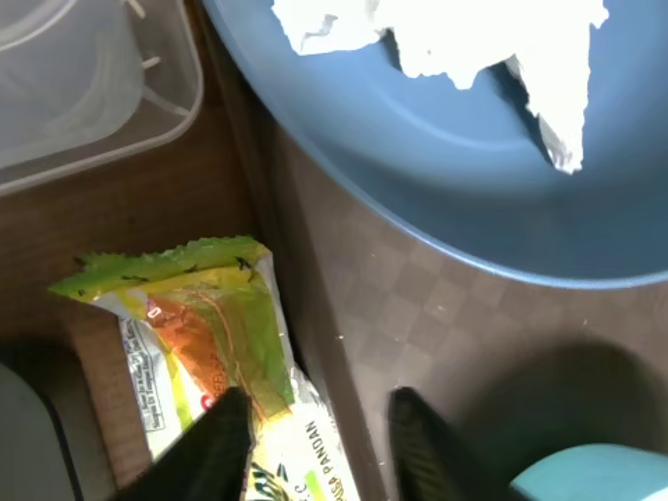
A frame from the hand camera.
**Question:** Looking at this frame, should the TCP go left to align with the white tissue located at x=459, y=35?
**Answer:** no

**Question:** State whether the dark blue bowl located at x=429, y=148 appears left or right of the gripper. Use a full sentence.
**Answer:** To bring the tool in line with the dark blue bowl, nudge it right.

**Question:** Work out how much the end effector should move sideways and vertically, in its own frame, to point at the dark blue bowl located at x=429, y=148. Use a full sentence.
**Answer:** Aligning the claw with the dark blue bowl located at x=429, y=148 in the gripper's own frame takes 3.7 centimeters right and 3.8 centimeters up.

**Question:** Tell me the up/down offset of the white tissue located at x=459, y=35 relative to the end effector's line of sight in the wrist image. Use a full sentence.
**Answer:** Seen from the wrist camera, the white tissue located at x=459, y=35 sits off the gripper axis vertically, at 7.1 centimeters up.

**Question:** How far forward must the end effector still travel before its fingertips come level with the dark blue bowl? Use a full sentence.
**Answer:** The along-axis distance from the fingertips to the dark blue bowl works out to 7.6 centimeters.

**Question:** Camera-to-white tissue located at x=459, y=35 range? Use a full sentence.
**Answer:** Measured from the camera, the white tissue located at x=459, y=35 is 12.7 centimeters away.

